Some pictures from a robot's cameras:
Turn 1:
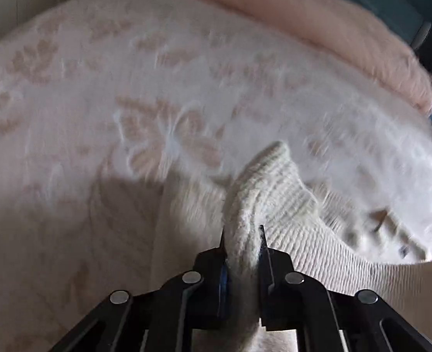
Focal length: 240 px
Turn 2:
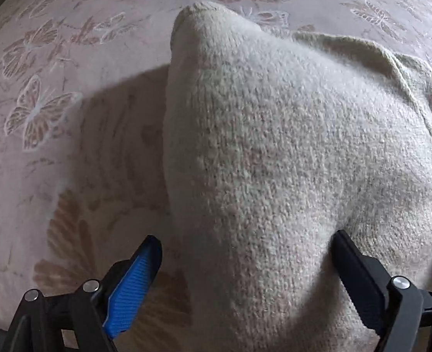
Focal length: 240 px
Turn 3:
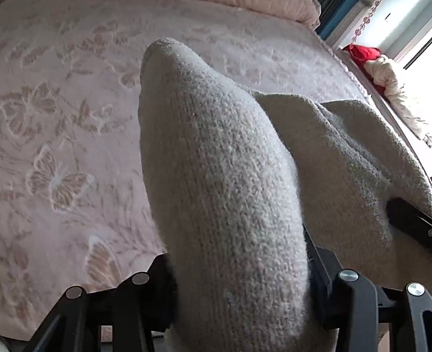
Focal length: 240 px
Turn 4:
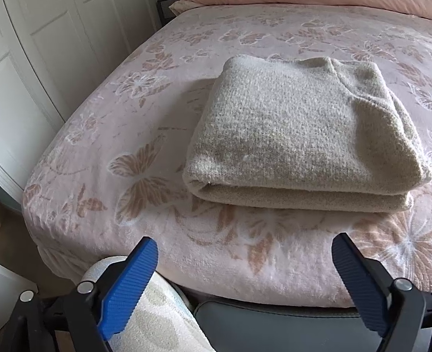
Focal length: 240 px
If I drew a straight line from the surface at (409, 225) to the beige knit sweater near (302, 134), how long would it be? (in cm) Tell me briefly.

~15.0 centimeters

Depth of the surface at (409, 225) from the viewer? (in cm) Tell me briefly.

The surface at (409, 225) sits about 18.0 centimeters away.

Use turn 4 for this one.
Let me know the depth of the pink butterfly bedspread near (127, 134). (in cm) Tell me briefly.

The camera is 34.1 centimeters from the pink butterfly bedspread near (127, 134).

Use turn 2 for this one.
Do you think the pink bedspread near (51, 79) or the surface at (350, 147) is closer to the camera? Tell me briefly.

Pretty sure it's the surface at (350, 147).

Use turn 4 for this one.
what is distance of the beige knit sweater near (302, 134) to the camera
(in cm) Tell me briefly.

The beige knit sweater near (302, 134) sits about 19.7 centimeters away.

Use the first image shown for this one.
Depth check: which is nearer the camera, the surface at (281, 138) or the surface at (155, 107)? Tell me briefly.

The surface at (155, 107), by the look of it.

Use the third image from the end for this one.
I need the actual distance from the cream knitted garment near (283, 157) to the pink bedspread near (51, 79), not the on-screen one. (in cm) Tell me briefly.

That's roughly 25.9 centimeters.

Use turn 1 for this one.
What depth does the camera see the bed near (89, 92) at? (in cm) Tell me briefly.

25.0 centimeters or so.

